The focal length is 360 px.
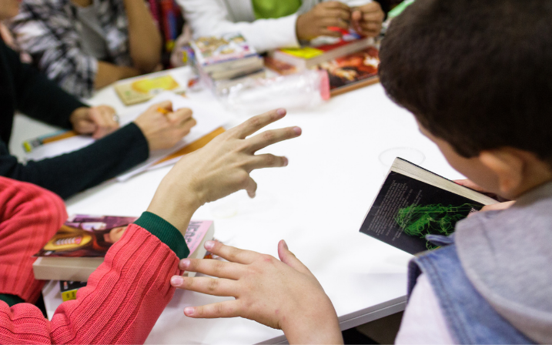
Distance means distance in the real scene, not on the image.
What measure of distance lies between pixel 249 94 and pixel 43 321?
0.79m

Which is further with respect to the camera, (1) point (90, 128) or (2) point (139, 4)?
(2) point (139, 4)

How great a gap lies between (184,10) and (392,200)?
1317 millimetres

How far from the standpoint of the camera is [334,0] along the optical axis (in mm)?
1373

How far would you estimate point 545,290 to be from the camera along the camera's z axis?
32 centimetres

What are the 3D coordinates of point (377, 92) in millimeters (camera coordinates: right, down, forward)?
(306, -240, 1074)

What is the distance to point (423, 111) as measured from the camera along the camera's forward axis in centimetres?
39

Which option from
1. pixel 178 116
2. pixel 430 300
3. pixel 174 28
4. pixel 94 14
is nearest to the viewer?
pixel 430 300

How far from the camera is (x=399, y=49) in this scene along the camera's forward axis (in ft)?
1.26

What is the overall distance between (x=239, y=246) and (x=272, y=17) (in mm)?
1209

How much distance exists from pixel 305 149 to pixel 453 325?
58 cm

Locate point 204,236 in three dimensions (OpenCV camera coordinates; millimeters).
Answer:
(-125, 112, 622)

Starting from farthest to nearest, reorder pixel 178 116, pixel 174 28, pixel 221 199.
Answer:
pixel 174 28 > pixel 178 116 > pixel 221 199

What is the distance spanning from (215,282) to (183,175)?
0.19 metres

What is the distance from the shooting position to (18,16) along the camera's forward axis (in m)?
1.27

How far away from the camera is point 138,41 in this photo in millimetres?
1613

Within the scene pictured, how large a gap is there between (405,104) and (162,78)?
1080 millimetres

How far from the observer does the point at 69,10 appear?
4.65 feet

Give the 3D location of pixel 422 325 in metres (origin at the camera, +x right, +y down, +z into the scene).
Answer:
(0.16, 0.16, 0.38)

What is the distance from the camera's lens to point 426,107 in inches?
15.0

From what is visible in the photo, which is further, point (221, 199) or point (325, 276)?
point (221, 199)

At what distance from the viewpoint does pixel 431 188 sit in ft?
1.69
